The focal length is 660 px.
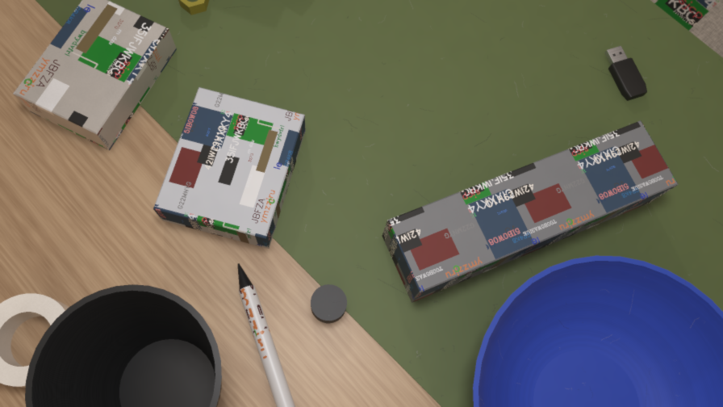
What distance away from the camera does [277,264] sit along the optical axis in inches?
16.93

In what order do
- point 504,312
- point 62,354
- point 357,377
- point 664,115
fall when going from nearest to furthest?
1. point 62,354
2. point 504,312
3. point 357,377
4. point 664,115

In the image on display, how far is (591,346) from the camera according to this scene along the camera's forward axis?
0.419 metres

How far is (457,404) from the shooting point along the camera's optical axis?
40.8 centimetres

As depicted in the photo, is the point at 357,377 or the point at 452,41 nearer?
the point at 357,377

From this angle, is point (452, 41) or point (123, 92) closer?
point (123, 92)

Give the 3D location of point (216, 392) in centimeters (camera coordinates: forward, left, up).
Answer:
(31.1, 6.9, -8.9)

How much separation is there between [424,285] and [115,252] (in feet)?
0.658

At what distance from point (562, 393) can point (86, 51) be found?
379 mm

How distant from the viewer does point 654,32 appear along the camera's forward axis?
1.640 feet

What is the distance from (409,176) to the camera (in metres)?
0.452

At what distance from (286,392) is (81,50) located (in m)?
0.260

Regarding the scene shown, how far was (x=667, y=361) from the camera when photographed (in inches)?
16.10

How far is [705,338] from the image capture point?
392 mm

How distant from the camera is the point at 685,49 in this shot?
497 millimetres

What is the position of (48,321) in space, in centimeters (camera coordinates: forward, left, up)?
(41.0, 19.6, -7.4)

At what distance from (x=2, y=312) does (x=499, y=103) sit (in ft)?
1.155

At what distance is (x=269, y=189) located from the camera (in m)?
0.414

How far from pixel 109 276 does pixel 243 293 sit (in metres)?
0.088

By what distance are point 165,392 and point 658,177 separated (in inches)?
13.28

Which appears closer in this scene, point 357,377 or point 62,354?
point 62,354

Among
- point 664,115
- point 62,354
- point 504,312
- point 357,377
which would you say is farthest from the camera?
point 664,115

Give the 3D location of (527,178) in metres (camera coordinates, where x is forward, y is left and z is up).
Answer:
(0.415, -0.105, 0.016)
